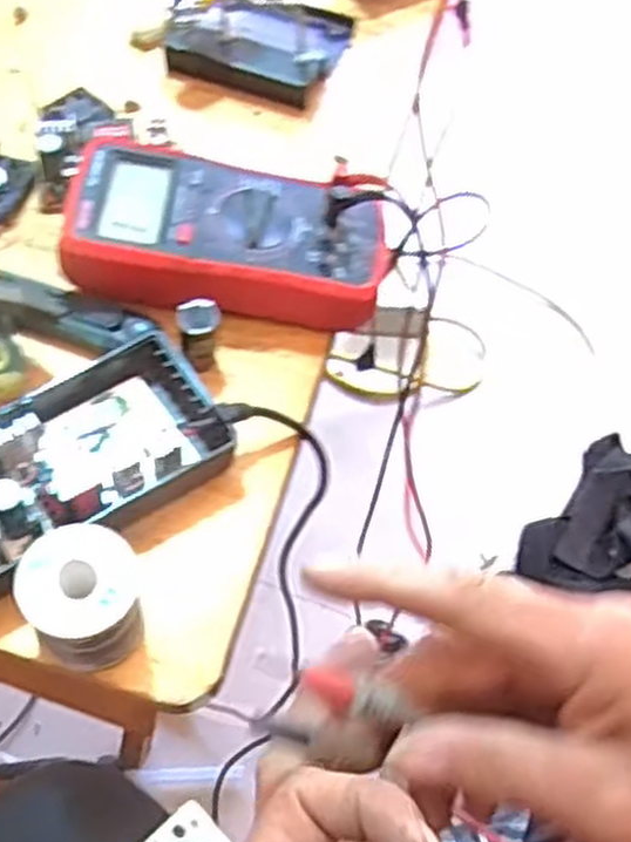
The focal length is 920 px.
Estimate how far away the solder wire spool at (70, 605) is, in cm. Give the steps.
Endpoints: (80, 523), (80, 669)
True size ≈ 6.8 cm
Size in the image = 669 − 523 = 146 px
Distance = focal length × true size ÷ size in the image = 920 × 6.8 ÷ 146 = 42.8 cm
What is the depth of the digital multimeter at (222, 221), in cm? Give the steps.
Endpoints: (64, 210), (388, 268)
True size ≈ 19.1 cm
Size in the image = √((388 − 64)² + (268 − 210)²) = 329 px
Distance = focal length × true size ÷ size in the image = 920 × 19.1 ÷ 329 = 53.4 cm
